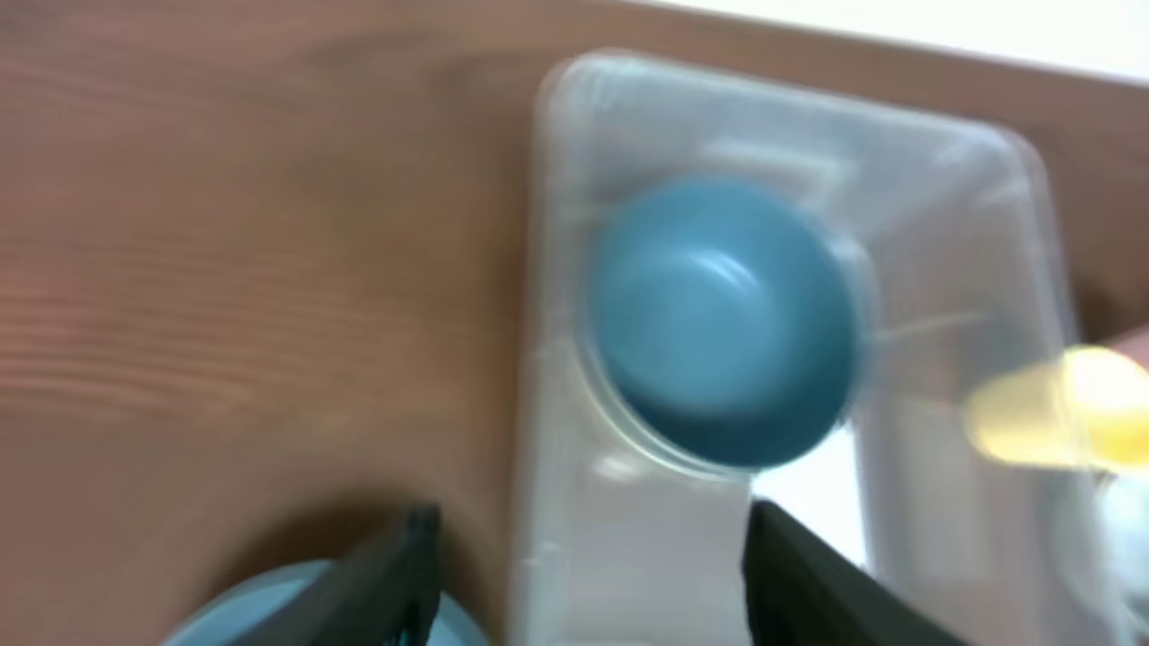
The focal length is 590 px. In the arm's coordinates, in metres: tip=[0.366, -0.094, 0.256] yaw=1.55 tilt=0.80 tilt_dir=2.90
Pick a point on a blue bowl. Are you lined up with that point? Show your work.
Blue bowl: pixel (720, 305)
Going straight down, the gripper lands at: (470, 518)
Gap right in the picture: about 0.149 m
Gap up in the picture: about 0.134 m
Picture right, in the arm's axes = (cos(yaw), sin(yaw)) = (cos(1.55), sin(1.55)) = (0.021, 1.000)
Picture up, in the arm's axes = (-sin(yaw), cos(yaw)) = (-1.000, 0.021)
Move = gap right * picture right + gap up * picture up = 0.149 * (0.021, 1.000) + 0.134 * (-1.000, 0.021) = (-0.131, 0.152) m
Goal = tip + move = (0.366, -0.094) + (-0.131, 0.152) = (0.235, 0.058) m
Length of the move = sqrt((-0.131)^2 + 0.152^2) = 0.201 m
Lined up (within 0.02 m)? 0.201 >= 0.02, so no
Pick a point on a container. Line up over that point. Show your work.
Container: pixel (916, 187)
Going straight down, the gripper lands at: (470, 518)
Gap right in the picture: about 0.257 m
Gap up in the picture: about 0.202 m
Picture right, in the arm's axes = (cos(yaw), sin(yaw)) = (cos(1.55), sin(1.55)) = (0.021, 1.000)
Picture up, in the arm's axes = (-sin(yaw), cos(yaw)) = (-1.000, 0.021)
Move = gap right * picture right + gap up * picture up = 0.257 * (0.021, 1.000) + 0.202 * (-1.000, 0.021) = (-0.197, 0.261) m
Goal = tip + move = (0.366, -0.094) + (-0.197, 0.261) = (0.169, 0.167) m
Length of the move = sqrt((-0.197)^2 + 0.261^2) = 0.327 m
Lined up before the move (within 0.02 m)? 0.327 >= 0.02, so no
